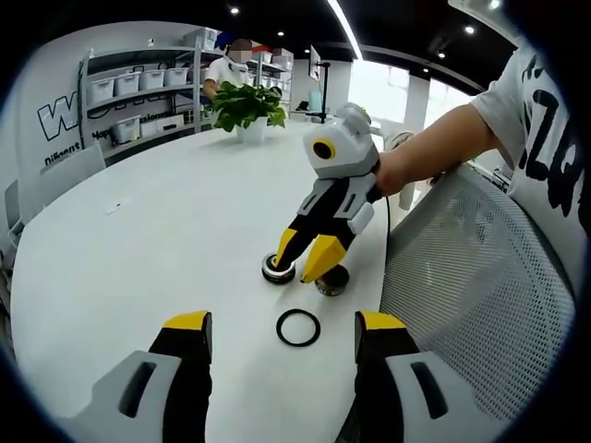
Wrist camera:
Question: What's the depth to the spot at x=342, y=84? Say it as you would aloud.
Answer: four thousand two hundred eighty-two millimetres

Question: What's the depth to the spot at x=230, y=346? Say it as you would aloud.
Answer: one hundred sixty-two millimetres

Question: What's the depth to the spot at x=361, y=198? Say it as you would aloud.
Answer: one hundred eighty-four millimetres

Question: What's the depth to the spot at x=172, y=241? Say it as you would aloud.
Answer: two hundred seventy-nine millimetres

